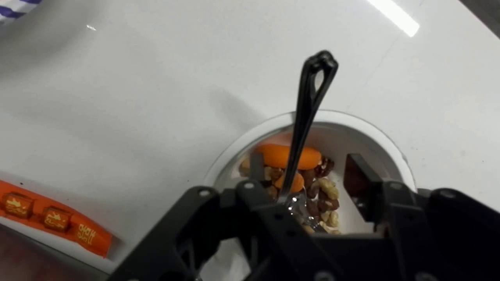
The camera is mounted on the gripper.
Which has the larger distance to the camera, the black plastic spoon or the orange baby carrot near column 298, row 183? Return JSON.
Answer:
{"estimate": "orange baby carrot"}
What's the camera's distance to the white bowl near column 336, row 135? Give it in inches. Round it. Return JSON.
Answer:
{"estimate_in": 8}
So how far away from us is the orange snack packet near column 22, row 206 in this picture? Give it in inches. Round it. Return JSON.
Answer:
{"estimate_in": 8}
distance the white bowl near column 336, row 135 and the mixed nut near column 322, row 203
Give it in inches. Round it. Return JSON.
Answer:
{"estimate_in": 3}
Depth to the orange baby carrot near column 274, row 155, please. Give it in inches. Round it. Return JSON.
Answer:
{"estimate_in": 8}
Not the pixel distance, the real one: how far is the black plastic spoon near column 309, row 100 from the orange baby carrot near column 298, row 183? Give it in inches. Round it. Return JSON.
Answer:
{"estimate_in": 3}
